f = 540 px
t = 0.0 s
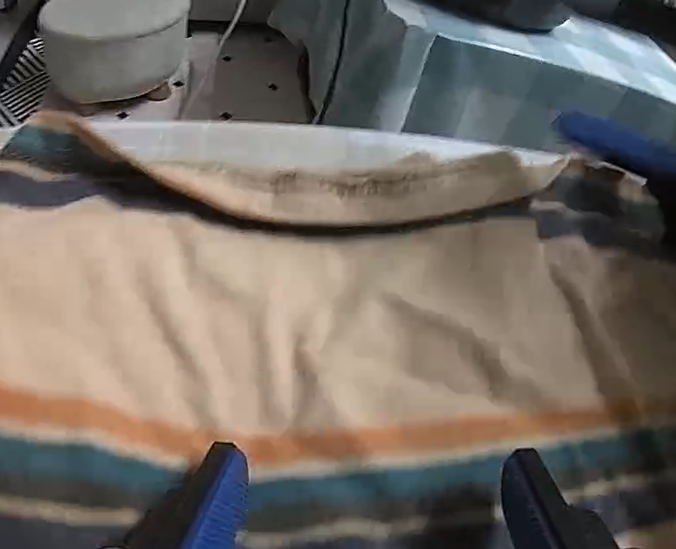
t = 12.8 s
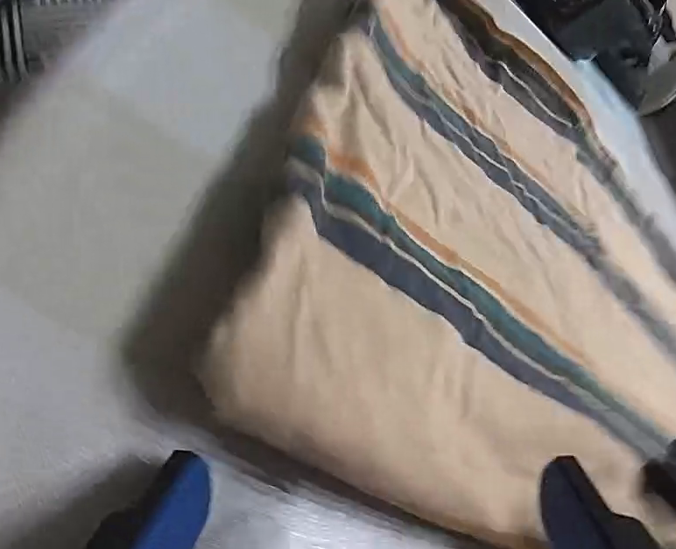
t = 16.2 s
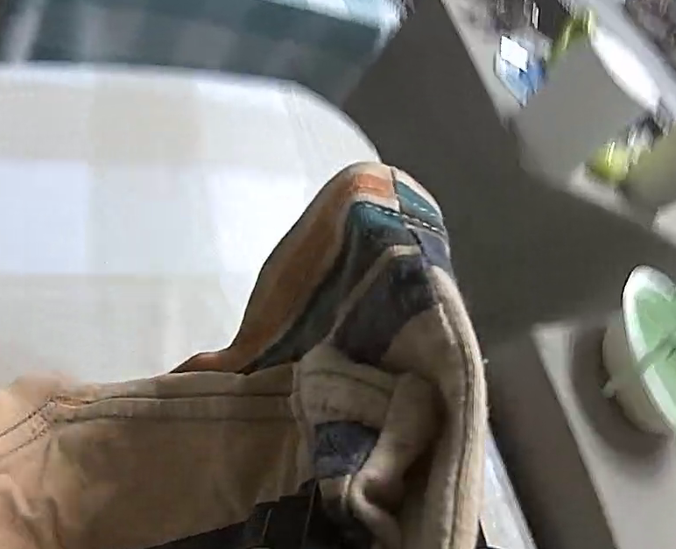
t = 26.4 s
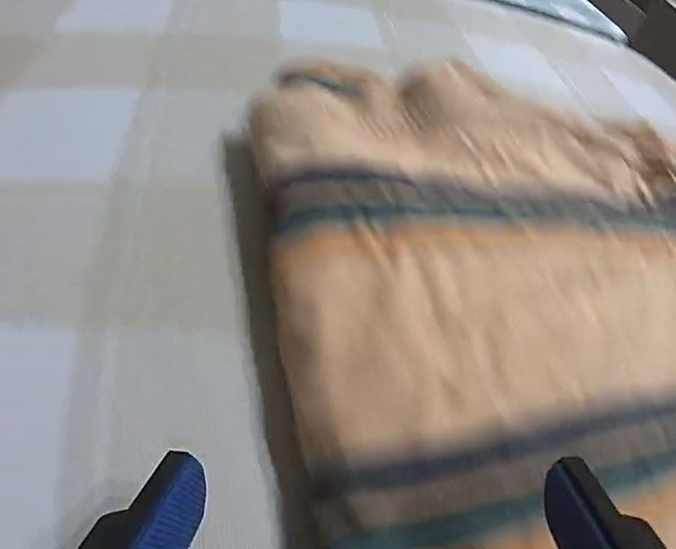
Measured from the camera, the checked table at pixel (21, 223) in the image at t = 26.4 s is 19 centimeters away.
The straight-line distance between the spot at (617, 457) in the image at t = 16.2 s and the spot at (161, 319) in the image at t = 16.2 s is 33 centimeters.
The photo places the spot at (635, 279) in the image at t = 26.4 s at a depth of 22 centimeters.
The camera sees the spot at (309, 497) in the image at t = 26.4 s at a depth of 15 centimeters.
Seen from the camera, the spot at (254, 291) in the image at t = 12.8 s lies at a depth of 14 centimeters.
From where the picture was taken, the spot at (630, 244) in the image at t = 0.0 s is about 22 centimeters away.
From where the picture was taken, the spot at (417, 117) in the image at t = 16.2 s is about 69 centimeters away.
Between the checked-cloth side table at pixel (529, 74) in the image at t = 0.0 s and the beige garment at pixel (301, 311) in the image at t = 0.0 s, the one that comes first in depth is the beige garment.
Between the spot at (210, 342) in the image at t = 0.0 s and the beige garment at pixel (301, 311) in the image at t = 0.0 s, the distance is 3 centimeters.
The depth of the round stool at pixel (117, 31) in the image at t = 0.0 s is 91 centimeters.
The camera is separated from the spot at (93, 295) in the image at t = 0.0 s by 16 centimeters.
